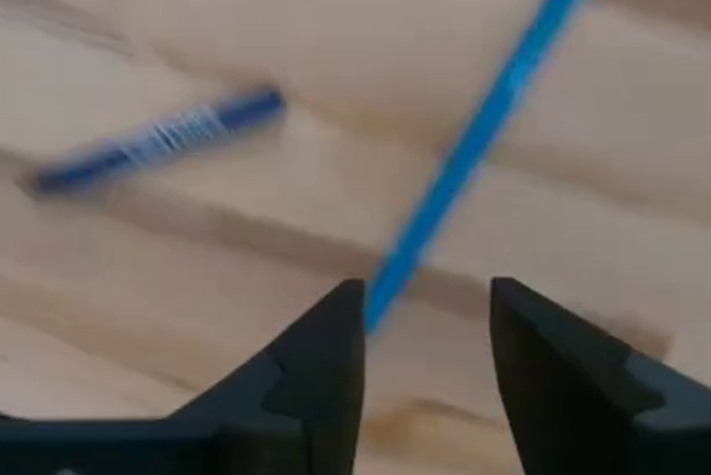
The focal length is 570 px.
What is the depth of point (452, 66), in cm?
17.1
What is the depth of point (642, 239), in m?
0.180
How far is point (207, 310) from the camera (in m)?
0.190
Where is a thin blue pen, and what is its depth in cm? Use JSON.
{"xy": [190, 131], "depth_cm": 17.7}
